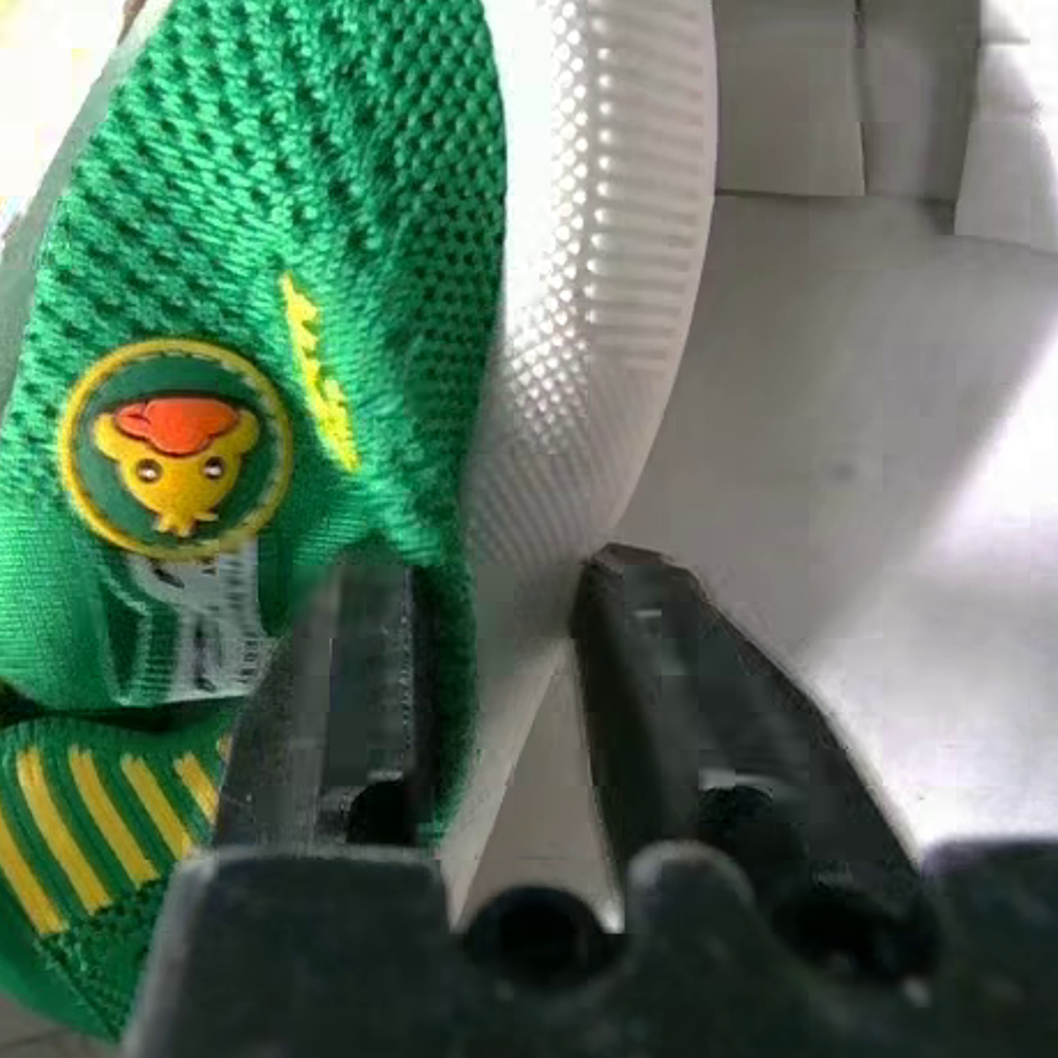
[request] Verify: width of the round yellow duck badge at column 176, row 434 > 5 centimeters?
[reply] No.
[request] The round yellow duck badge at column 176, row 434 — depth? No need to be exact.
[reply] Looks like 4 inches.
